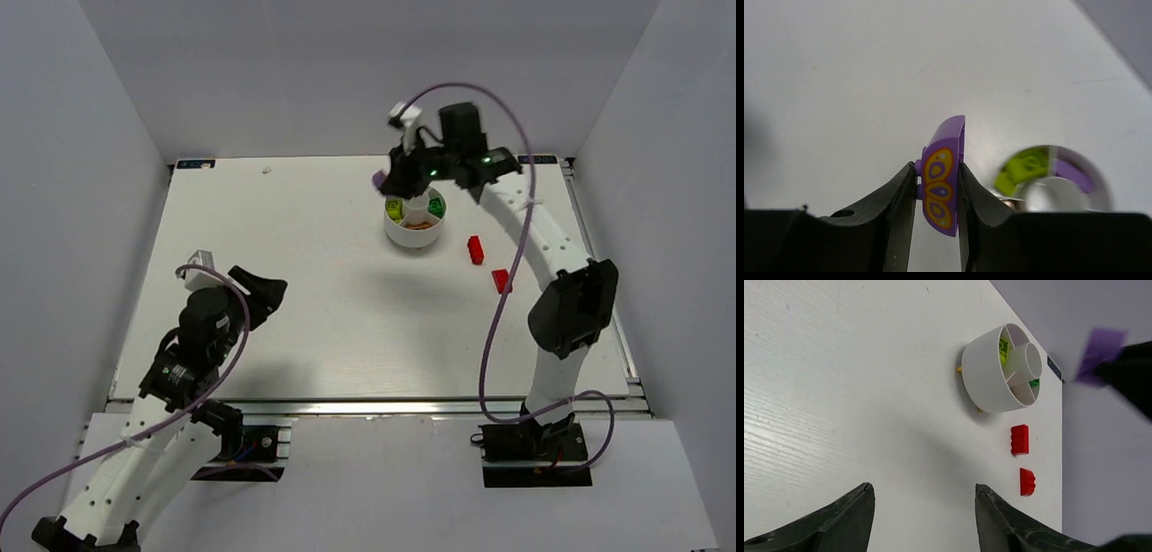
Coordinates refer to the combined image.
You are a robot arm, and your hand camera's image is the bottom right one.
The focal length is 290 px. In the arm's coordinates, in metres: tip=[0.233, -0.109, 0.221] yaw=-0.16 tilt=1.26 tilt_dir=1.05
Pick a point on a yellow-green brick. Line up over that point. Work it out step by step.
Yellow-green brick: pixel (1004, 347)
Spot straight below the gripper: (776, 502)
Error right in the picture: about 0.295 m
Error up in the picture: about 0.270 m
Picture right, in the arm's axes = (cos(yaw), sin(yaw)) = (cos(-0.16), sin(-0.16)) = (0.987, -0.159)
Picture up, in the arm's axes = (-sin(yaw), cos(yaw)) = (0.159, 0.987)
Move = error right * picture right + error up * picture up = 0.295 * (0.987, -0.159) + 0.270 * (0.159, 0.987) = (0.334, 0.220) m
Target = tip + move = (0.233, -0.109) + (0.334, 0.220) = (0.567, 0.111) m
Length of the move = sqrt(0.334^2 + 0.220^2) = 0.400 m
Lined up before the move (within 0.02 m)? 0.400 >= 0.02, so no
